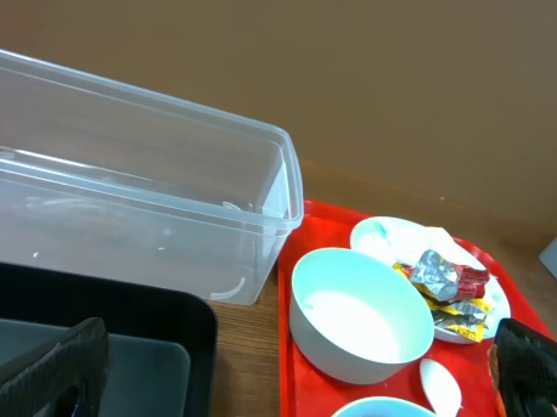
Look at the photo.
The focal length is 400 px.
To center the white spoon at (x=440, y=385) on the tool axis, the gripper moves 11 centimeters to the right and 20 centimeters down.
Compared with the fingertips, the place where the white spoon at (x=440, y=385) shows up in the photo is lower.
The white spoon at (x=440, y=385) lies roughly 27 centimeters from the fingertips.
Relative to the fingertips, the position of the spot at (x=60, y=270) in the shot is higher.
